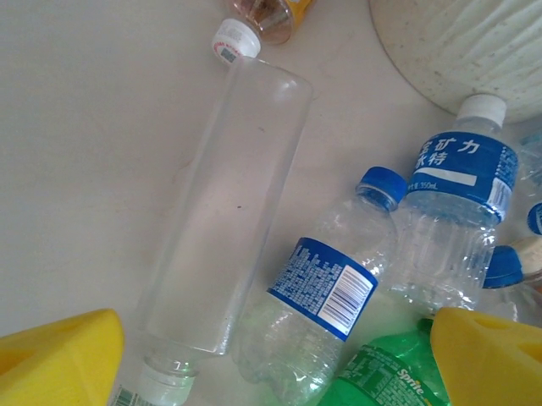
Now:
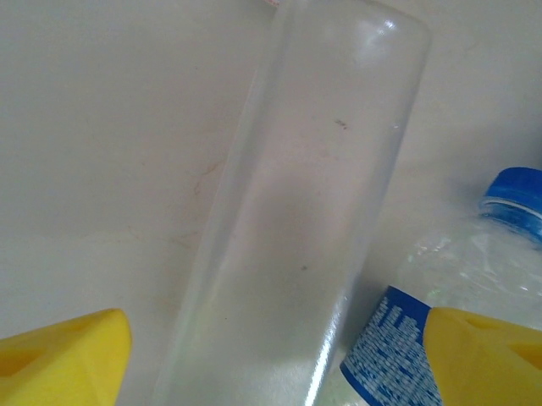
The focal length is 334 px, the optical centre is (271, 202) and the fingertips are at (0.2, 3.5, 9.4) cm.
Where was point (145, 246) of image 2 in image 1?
[135, 215]
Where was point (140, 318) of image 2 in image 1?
[127, 266]
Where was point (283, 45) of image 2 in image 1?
[231, 90]
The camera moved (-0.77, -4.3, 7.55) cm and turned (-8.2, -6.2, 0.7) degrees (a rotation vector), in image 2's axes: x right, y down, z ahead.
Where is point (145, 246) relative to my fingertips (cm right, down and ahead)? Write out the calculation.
Same point in image 1: (135, 215)
Lens distortion: small
Corrected for the turn = (135, 215) rotated by (8.2, 6.2, -0.7) degrees = (175, 169)
Shift in y = 169 - 246 = -77 px
Pixels from centre = 169 - 202 = -33 px
Depth = (focal length * move down - pixels from centre * move ahead) / shift = (334 * (-4.3) - (-33) * 7.55) / (-77) = (-1436.2 - (-249.15)) / (-77) = -1187.05 / (-77) = 15.4 cm
Right of the camera = (x - centre x) * depth / focal length = (145 - 271) * 15.4 / 334 = -5.8 cm
Down from the camera = (y - centre y) * depth / focal length = (246 - 202) * 15.4 / 334 = 2.0 cm
Offset = (right, down, depth) - fingertips = (-5.8, 2.0, 15.4) - (0.2, 3.5, 9.4) = (-6.0, -1.5, 6.0) cm
Between the fingers? no
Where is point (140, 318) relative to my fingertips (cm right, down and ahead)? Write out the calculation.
Same point in image 1: (127, 266)
Lens distortion: small
Corrected for the turn = (127, 266) rotated by (8.2, 6.2, -0.7) degrees = (171, 217)
Shift in y = 217 - 318 = -101 px
Pixels from centre = 217 - 202 = 15 px
Depth = (focal length * move down - pixels from centre * move ahead) / shift = (334 * (-4.3) - 15 * 7.55) / (-101) = (-1436.2 - 113.25) / (-101) = -1549.45 / (-101) = 15.3 cm
Right of the camera = (x - centre x) * depth / focal length = (140 - 271) * 15.3 / 334 = -6.0 cm
Down from the camera = (y - centre y) * depth / focal length = (318 - 202) * 15.3 / 334 = 5.3 cm
Offset = (right, down, depth) - fingertips = (-6.0, 5.3, 15.3) - (0.2, 3.5, 9.4) = (-6.2, 1.8, 5.9) cm
Between the fingers? no
